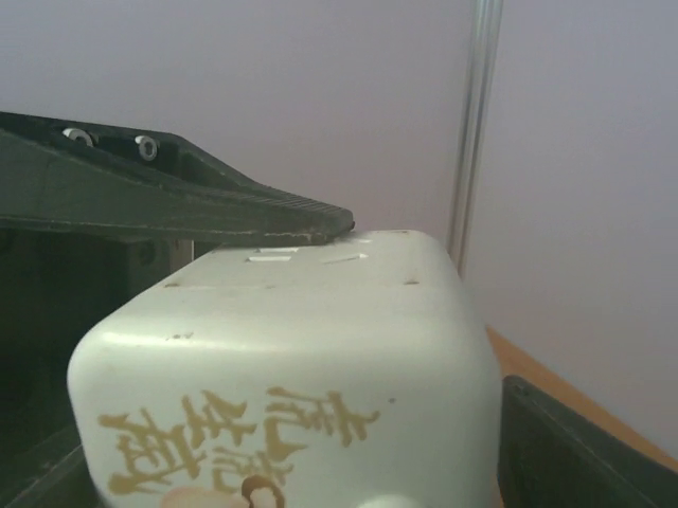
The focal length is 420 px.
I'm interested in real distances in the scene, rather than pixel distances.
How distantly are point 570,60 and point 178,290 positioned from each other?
1.996 ft

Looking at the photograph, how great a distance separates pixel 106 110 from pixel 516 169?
55.9 centimetres

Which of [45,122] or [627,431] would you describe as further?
[627,431]

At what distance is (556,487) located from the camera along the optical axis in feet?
0.23

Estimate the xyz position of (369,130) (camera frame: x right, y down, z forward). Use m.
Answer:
(0.049, -0.178, 0.616)

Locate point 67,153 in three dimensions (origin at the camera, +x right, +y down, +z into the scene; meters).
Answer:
(-0.051, -0.018, 0.078)

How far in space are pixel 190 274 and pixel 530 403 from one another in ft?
0.22

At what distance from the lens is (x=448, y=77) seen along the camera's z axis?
640 millimetres

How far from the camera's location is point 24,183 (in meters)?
0.08

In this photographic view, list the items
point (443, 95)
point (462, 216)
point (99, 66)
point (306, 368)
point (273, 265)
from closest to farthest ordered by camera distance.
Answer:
point (306, 368), point (273, 265), point (99, 66), point (443, 95), point (462, 216)

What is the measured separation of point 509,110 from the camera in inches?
24.45

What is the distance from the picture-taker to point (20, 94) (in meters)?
0.42

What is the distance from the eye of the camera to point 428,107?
646 millimetres

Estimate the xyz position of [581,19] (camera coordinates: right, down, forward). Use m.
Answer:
(0.296, -0.280, 0.498)

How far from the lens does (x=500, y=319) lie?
0.73 meters

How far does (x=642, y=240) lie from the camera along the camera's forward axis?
0.48 meters

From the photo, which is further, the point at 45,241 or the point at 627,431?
the point at 627,431

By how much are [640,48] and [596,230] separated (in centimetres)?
21.2

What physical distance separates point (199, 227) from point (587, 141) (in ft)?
1.88

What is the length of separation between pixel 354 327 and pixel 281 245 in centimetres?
3.8

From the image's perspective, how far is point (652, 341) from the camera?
0.50 m

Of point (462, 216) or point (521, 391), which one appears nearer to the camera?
point (521, 391)

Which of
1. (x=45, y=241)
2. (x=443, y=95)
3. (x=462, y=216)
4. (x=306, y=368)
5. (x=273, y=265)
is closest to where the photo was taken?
(x=306, y=368)
